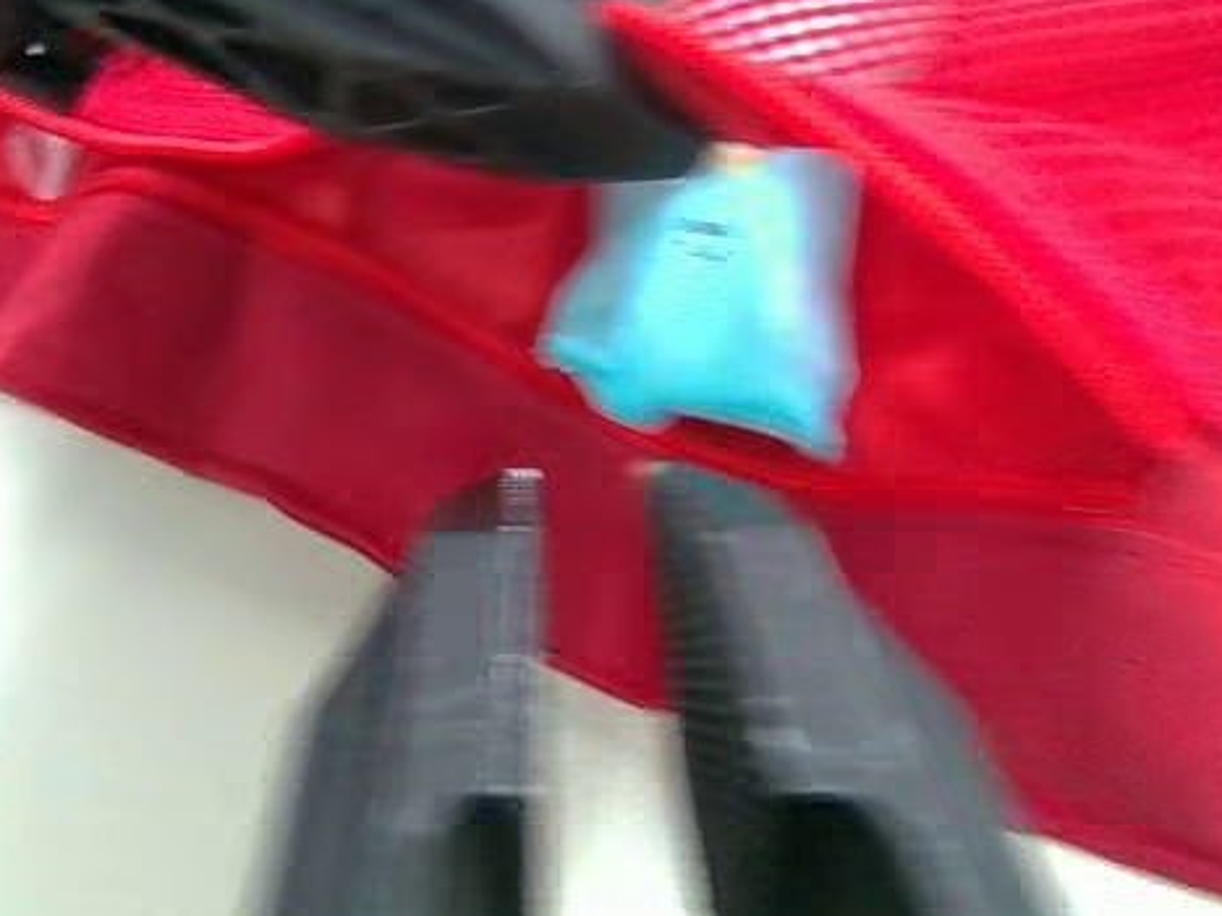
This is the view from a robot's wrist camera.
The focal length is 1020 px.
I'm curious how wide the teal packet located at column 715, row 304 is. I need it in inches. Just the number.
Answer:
1.4
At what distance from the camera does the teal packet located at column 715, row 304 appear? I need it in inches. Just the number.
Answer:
4.8
